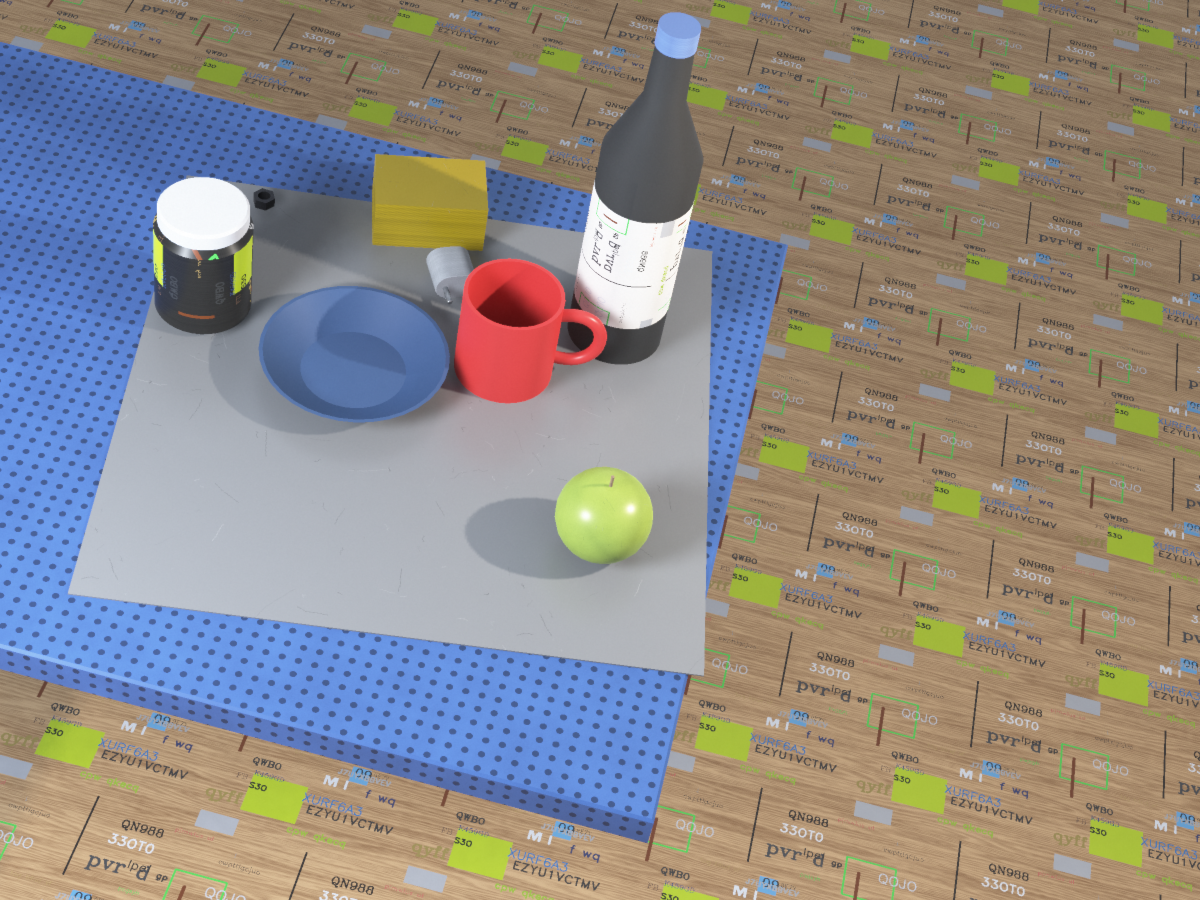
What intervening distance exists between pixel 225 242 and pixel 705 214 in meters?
1.454

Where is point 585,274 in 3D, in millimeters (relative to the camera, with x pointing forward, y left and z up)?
(1586, 11, 135)

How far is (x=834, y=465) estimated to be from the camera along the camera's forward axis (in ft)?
8.571

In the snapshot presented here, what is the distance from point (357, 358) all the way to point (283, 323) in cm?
6.2

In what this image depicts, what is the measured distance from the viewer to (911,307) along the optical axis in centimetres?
283.2

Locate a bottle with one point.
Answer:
(641,205)

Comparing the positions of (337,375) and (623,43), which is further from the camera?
(623,43)

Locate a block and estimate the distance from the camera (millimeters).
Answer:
(429, 202), 1658 millimeters

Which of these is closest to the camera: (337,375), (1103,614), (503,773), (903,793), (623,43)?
(503,773)

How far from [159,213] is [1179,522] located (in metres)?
1.565

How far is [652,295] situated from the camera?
5.186 ft

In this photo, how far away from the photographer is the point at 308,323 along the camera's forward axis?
1.595 metres

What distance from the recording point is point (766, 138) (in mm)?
3032

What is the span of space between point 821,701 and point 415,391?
951 mm

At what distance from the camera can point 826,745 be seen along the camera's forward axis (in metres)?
2.322

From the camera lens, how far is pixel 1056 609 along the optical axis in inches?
98.70

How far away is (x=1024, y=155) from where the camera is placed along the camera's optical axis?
3096mm

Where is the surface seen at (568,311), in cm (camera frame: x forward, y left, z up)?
(156.1, 2.4, 10.5)
